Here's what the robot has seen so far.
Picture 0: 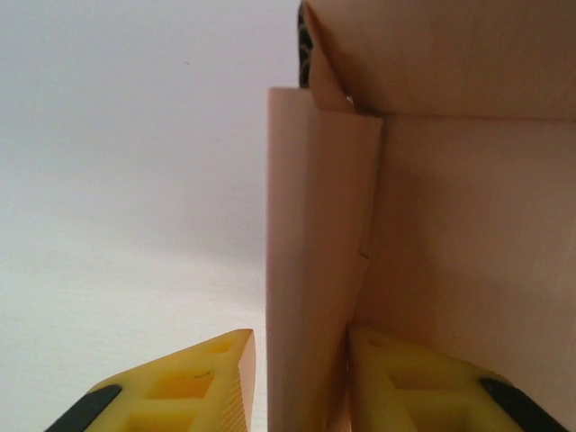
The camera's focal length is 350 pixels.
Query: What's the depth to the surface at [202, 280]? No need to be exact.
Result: 160 mm
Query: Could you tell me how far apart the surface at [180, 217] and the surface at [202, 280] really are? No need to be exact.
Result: 31 mm
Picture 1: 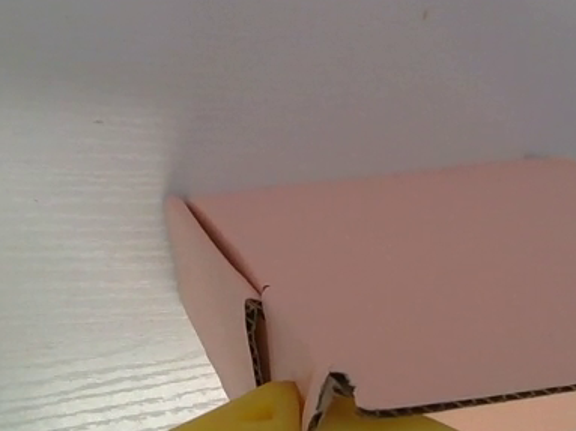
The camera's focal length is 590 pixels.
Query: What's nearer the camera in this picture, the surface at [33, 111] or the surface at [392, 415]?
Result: the surface at [392, 415]
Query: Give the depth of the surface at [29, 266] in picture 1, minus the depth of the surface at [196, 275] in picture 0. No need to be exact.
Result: 27 mm
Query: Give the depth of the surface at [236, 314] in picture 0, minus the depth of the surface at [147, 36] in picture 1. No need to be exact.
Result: -32 mm
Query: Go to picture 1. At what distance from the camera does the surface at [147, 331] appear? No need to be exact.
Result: 203 mm
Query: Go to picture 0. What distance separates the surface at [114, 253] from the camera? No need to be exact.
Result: 167 mm
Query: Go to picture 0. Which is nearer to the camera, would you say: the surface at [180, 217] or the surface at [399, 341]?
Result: the surface at [399, 341]
